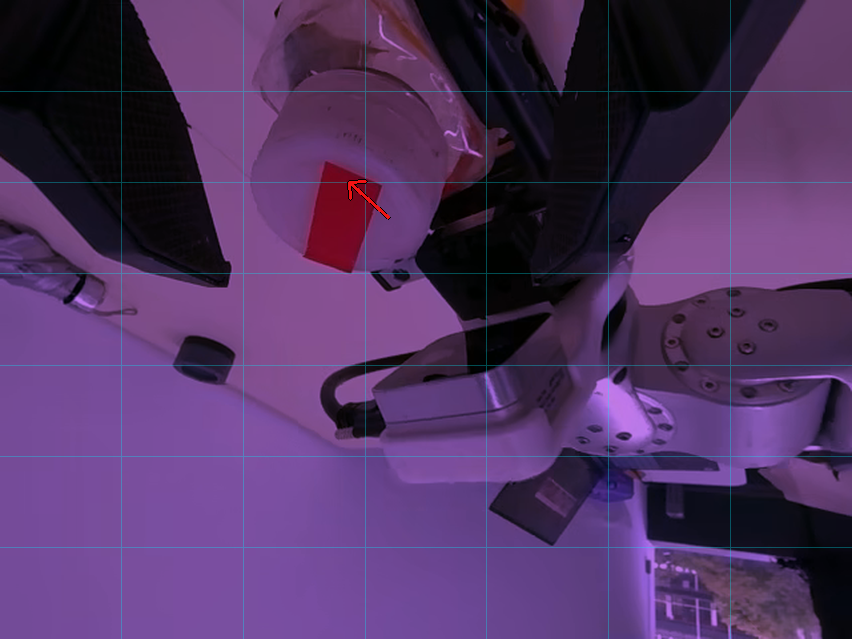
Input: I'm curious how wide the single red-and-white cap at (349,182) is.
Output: approximately 36 millimetres
